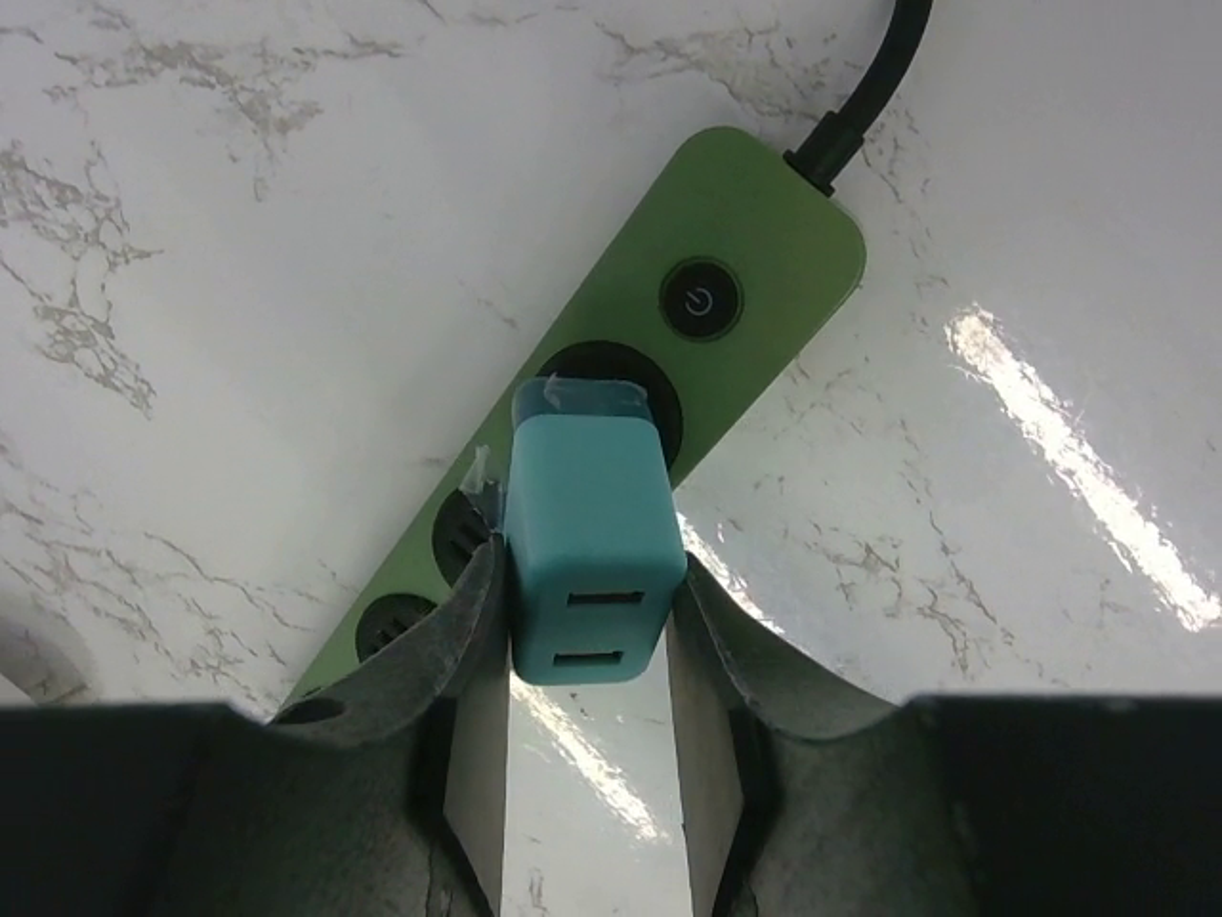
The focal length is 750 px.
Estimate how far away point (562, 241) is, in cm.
19.1
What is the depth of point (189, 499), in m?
0.253
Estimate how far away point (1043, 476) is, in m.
0.176
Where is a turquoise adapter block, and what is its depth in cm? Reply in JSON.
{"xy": [592, 526], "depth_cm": 12.3}
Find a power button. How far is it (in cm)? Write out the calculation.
Location: (701, 300)
Opposite edges: (700, 260), (700, 339)
Apparent size = 339 - 260 = 79 px
Physical size ≈ 1.6 cm
Distance from the camera = focal length * physical size / apparent size = 750 * 1.6 / 79 = 15.2 cm
